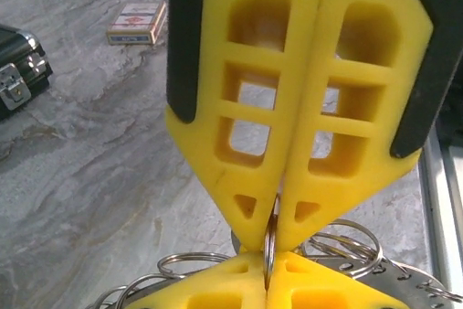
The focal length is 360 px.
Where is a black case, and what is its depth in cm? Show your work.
Location: (7, 71)
Endpoints: (6, 26), (6, 117)
Apparent size = 117 - 26 = 91 px
Actual size ≈ 9.2 cm
Distance from the camera = focal length * actual size / apparent size = 360 * 9.2 / 91 = 36.4 cm
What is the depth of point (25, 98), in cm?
36.0
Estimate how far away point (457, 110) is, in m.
0.351
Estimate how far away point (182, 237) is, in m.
0.265
